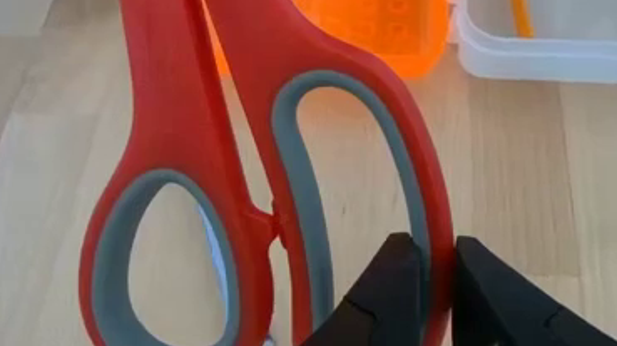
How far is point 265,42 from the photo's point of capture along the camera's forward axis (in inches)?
3.78

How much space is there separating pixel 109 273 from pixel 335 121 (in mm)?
178

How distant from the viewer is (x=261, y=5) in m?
0.10

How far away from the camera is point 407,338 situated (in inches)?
2.51

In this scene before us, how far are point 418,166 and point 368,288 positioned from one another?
1.07 inches

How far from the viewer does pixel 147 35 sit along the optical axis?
0.326 feet

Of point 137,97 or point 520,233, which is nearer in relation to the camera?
point 137,97

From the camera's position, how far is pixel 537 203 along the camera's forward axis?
0.24m

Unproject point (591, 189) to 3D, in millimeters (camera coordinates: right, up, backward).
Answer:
(134, -8, -241)

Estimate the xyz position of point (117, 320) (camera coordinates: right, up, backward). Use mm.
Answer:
(-36, -29, -112)

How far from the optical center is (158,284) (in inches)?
9.86

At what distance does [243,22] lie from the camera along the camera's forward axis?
0.10m

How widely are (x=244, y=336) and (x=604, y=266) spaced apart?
18.7 centimetres

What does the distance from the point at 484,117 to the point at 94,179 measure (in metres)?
0.19

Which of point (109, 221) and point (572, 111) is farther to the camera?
point (572, 111)

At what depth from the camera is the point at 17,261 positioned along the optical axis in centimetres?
26.5

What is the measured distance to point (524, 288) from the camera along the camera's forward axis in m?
0.07

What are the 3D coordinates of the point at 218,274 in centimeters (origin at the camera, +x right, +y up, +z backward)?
(-3.8, -4.4, -24.4)

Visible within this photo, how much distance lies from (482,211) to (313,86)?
0.17 meters

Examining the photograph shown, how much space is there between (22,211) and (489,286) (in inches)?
10.04

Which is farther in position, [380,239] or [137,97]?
[380,239]
